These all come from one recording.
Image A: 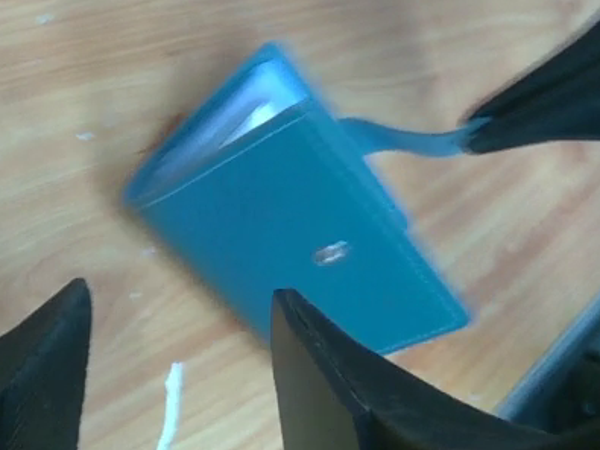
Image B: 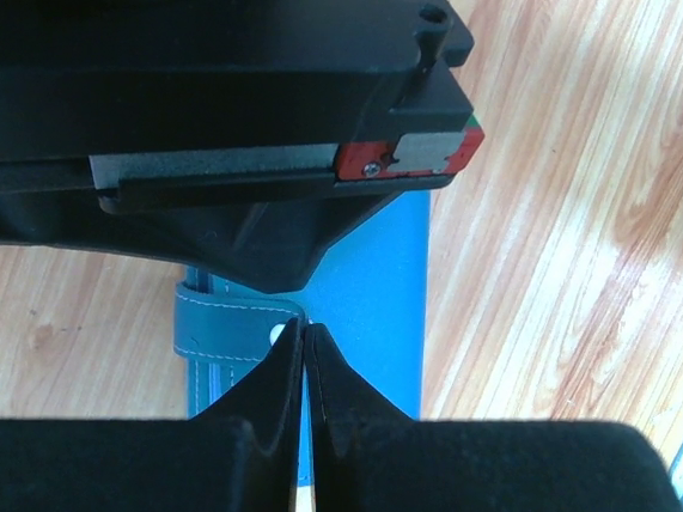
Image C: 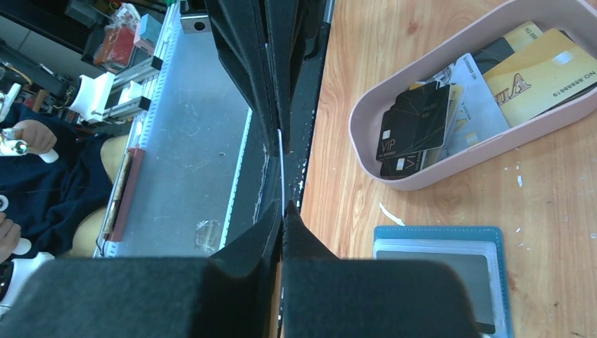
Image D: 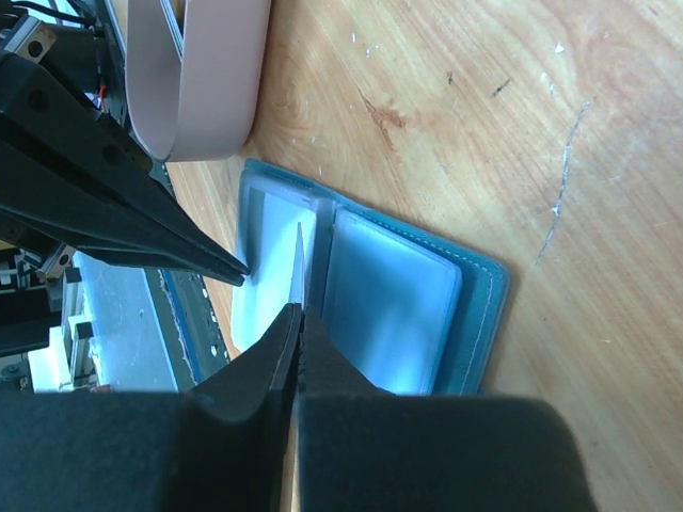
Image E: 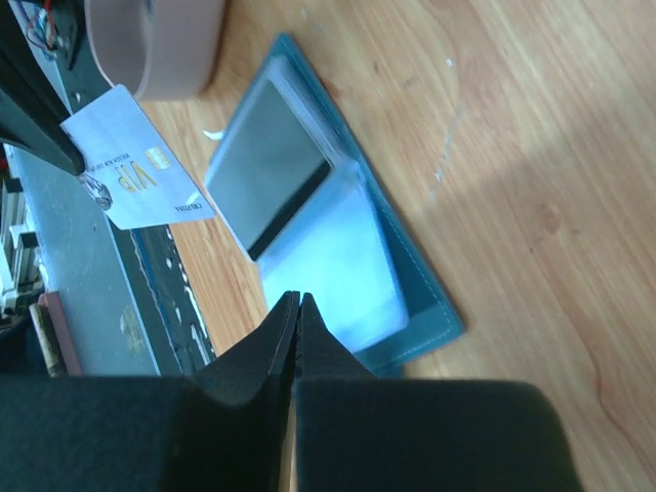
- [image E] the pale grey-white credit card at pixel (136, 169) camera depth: 171mm.
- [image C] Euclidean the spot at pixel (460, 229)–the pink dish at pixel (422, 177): 53mm.
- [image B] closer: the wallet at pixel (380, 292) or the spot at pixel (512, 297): The wallet at pixel (380, 292).
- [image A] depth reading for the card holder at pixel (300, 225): 212mm.
